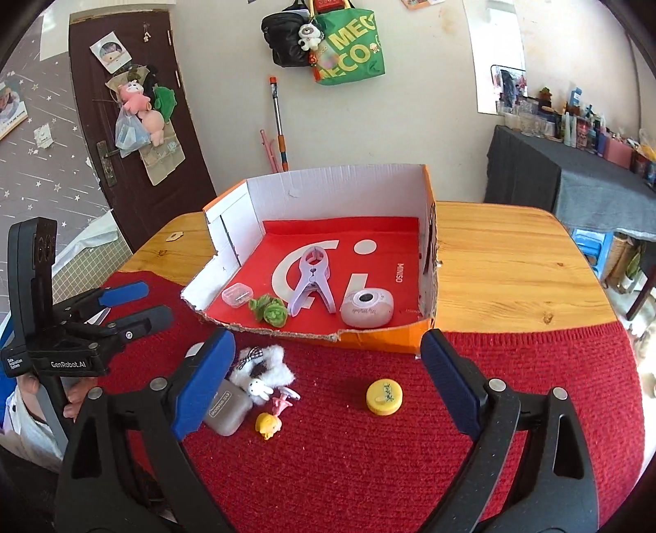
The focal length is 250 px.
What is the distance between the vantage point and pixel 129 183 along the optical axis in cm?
103.6

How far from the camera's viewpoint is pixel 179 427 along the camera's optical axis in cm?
5.4

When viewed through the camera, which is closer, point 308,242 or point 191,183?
point 308,242

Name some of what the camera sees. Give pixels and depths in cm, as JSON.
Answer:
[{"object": "yellow toy", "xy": [267, 425], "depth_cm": 16.7}, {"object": "purple clip", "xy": [313, 283], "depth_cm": 29.2}, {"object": "white fluffy clip", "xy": [263, 369], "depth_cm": 21.7}, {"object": "pink oval case", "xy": [367, 310], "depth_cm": 22.6}, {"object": "grey eyeshadow case", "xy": [228, 408], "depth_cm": 18.1}, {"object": "yellow cap", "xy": [384, 397], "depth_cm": 17.6}]

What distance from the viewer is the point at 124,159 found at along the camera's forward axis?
38.13 inches

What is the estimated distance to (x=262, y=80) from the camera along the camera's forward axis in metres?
1.122

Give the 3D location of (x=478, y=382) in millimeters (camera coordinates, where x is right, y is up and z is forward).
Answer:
(50, -40, 66)

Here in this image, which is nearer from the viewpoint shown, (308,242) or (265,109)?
(308,242)

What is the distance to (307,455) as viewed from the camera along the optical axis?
0.511ft

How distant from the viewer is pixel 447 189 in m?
1.251

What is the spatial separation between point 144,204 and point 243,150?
2.325 feet

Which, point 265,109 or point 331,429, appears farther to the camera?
point 265,109

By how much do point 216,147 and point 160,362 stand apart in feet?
5.373

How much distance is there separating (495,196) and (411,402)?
49.18 inches

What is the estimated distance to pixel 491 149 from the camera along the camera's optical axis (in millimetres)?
994

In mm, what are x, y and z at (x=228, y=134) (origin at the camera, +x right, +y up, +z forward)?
(-636, 827, 1406)

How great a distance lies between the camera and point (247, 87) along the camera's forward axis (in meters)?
1.166
